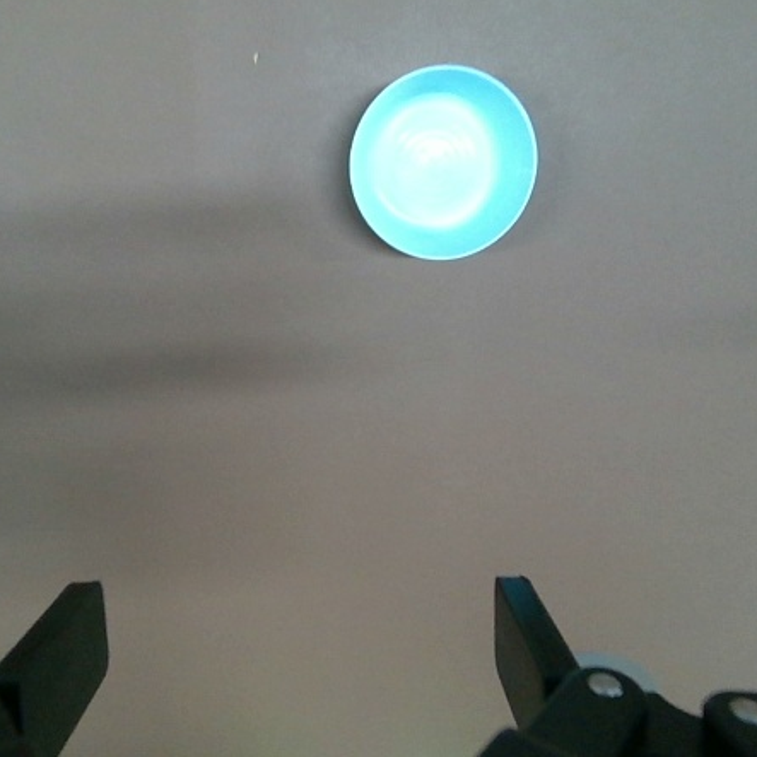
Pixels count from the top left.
Say the depth of the blue bowl. [cm]
Answer: 44.6 centimetres
Not the length, the width: how wide is the blue bowl? [cm]
Answer: 12.1 centimetres
